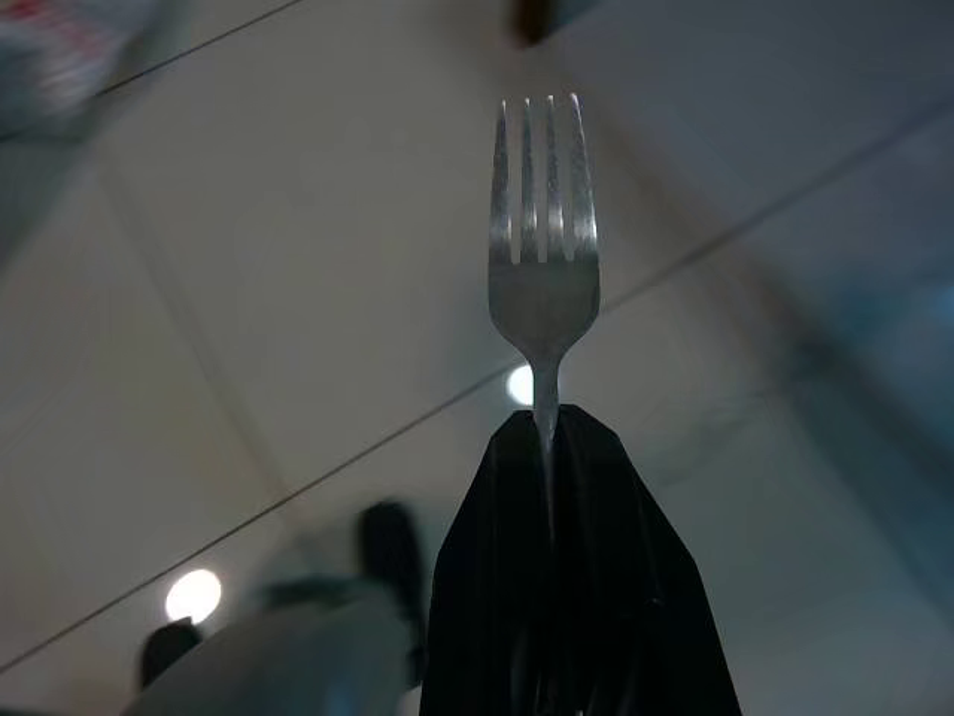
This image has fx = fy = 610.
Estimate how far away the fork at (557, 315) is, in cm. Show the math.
Physical size ≈ 2.2 cm
Opposite edges: (491, 315), (595, 315)
Apparent size = 595 − 491 = 104 px
Depth = focal length × physical size ÷ apparent size = 610 × 2.2 ÷ 104 = 12.9 cm
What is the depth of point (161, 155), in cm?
82.6
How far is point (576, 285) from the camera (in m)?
0.121
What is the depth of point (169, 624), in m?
0.677
